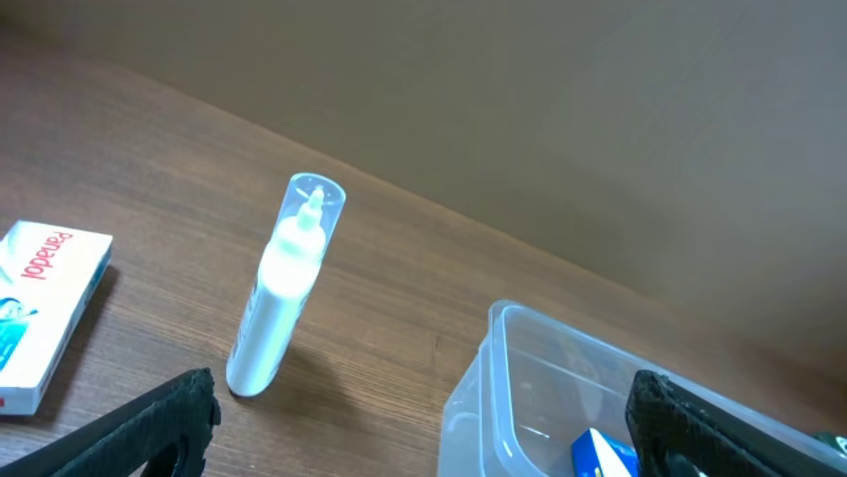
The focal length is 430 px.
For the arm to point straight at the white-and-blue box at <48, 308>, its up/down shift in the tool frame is 0.06 m down.
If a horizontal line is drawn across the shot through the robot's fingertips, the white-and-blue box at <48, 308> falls above it.
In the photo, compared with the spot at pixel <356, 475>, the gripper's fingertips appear higher.
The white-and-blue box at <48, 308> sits 0.23 m from the gripper's fingertips.
